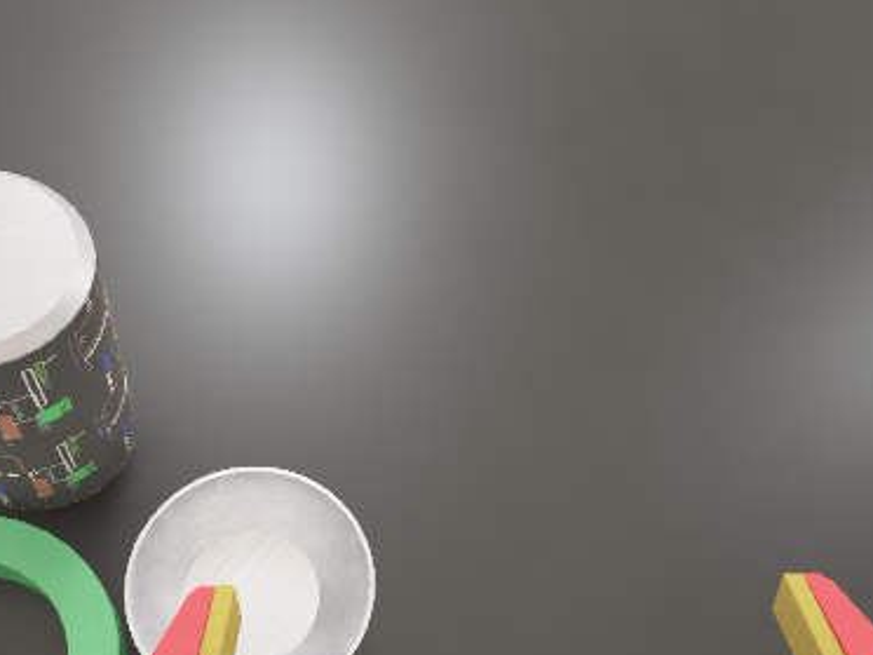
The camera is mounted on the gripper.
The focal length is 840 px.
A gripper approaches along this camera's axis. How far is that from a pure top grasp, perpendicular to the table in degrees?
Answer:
33°.
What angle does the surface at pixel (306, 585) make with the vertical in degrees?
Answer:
88°.
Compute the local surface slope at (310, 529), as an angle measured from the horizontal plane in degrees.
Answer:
46°.
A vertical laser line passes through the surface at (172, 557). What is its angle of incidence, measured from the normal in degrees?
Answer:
46°.
